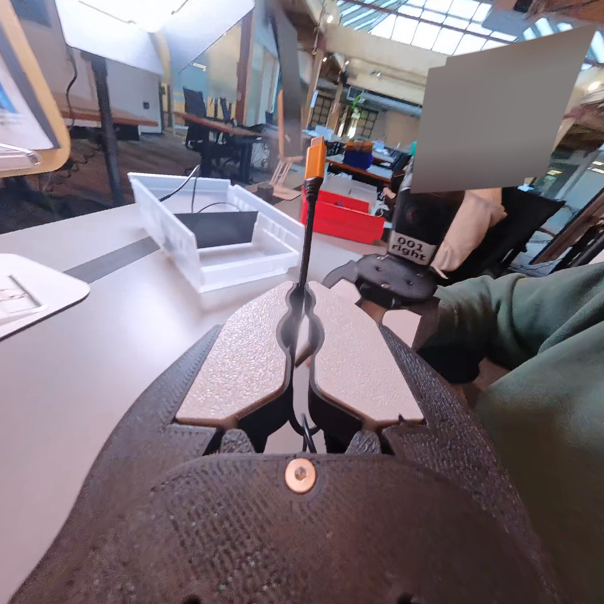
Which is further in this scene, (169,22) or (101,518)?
(169,22)

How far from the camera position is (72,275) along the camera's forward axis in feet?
1.214

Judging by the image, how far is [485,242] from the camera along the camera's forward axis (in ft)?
3.288

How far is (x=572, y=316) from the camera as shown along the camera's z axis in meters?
0.278

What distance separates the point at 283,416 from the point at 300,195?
4.378ft

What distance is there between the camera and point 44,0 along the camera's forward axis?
316.3cm

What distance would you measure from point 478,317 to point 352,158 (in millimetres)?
2741

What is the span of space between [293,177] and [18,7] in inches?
176.75

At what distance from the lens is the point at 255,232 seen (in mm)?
576

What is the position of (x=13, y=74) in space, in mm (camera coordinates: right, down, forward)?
(-297, -234, 261)

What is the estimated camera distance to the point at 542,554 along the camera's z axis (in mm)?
193

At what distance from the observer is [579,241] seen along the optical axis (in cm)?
76.7

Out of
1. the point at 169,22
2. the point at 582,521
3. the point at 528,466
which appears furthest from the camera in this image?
the point at 169,22

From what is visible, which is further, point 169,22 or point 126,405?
point 169,22

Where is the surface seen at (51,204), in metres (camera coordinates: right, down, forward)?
(-1.847, -0.716, 1.870)

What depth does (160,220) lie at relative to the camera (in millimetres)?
428

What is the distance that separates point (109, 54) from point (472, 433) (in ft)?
2.451
